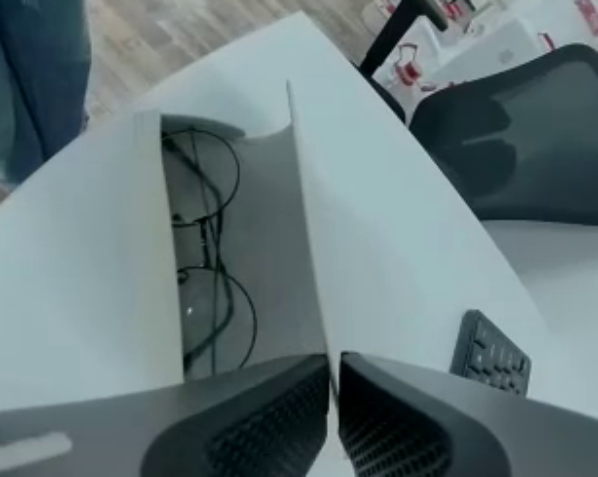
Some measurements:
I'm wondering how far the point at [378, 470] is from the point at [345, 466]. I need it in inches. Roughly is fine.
5
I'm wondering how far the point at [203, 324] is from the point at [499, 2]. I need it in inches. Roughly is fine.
98
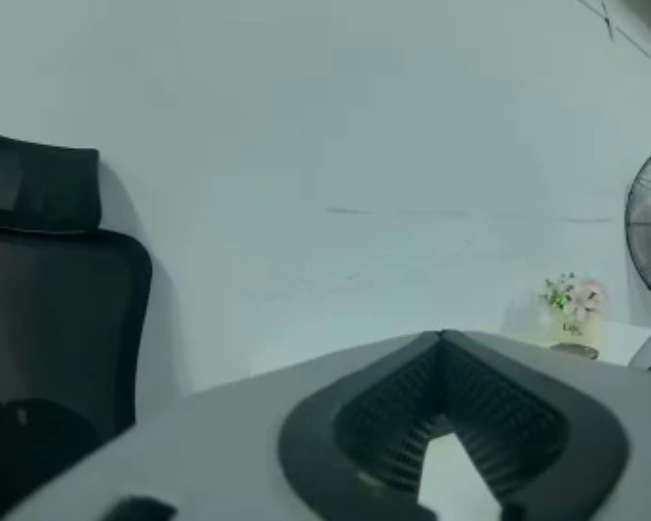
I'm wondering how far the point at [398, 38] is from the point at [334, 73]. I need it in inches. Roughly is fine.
8
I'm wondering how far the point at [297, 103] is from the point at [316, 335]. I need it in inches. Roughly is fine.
18
